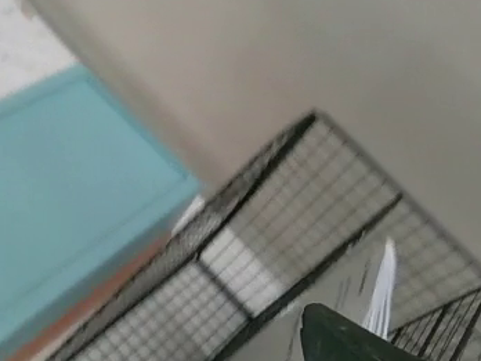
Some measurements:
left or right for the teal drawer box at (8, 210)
Left
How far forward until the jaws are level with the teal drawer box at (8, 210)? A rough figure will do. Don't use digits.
Twenty centimetres
